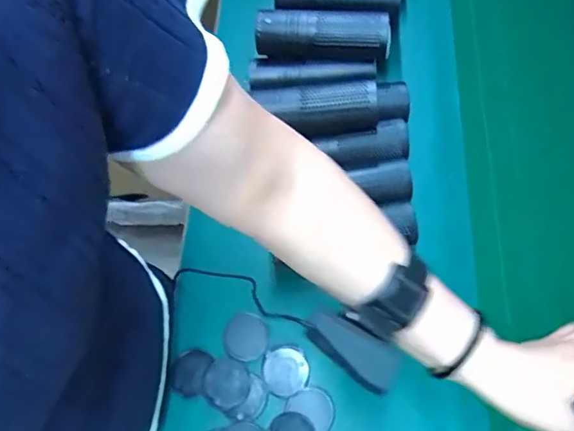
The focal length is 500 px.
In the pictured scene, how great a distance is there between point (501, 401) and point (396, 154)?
1.060ft

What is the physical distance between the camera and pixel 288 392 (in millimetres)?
532

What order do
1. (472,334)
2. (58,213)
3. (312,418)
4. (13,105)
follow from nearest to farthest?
1. (13,105)
2. (58,213)
3. (472,334)
4. (312,418)

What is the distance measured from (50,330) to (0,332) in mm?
23

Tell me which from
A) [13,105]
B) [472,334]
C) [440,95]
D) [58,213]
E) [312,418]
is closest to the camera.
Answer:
[13,105]

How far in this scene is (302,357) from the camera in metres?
0.545

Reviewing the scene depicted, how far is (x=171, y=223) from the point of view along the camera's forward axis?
1.237 metres

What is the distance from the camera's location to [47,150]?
0.663 feet

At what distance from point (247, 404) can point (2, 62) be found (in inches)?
17.08

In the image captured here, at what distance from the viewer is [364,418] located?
51.6 cm

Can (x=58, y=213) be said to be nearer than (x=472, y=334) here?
Yes

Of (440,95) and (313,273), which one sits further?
(440,95)

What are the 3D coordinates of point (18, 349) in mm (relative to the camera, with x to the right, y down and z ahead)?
(-108, 54, 208)

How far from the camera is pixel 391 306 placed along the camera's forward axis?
1.156 feet

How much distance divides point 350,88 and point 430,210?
1.437 ft

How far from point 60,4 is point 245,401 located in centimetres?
44.2

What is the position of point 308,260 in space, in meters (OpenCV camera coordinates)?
(0.016, 0.032, 0.360)

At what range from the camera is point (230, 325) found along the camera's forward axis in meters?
0.563

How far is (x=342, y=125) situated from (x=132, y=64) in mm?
395

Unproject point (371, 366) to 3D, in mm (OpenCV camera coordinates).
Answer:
(59, 106, 349)

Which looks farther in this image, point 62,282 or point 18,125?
point 62,282

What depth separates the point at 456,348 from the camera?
0.358 meters

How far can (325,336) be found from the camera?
0.356 meters
